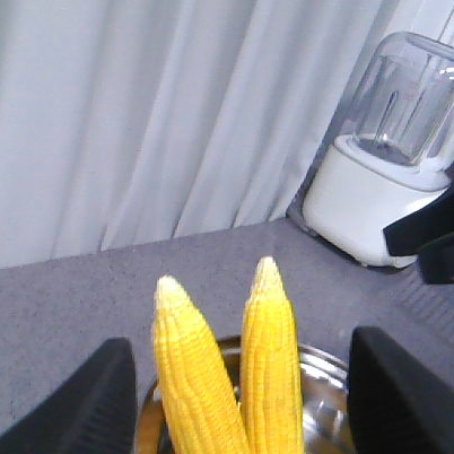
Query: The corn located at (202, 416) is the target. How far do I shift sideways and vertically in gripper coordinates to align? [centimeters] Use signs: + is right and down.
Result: (-2.0, 17.1)
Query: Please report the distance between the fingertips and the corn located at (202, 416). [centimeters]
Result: 25.5
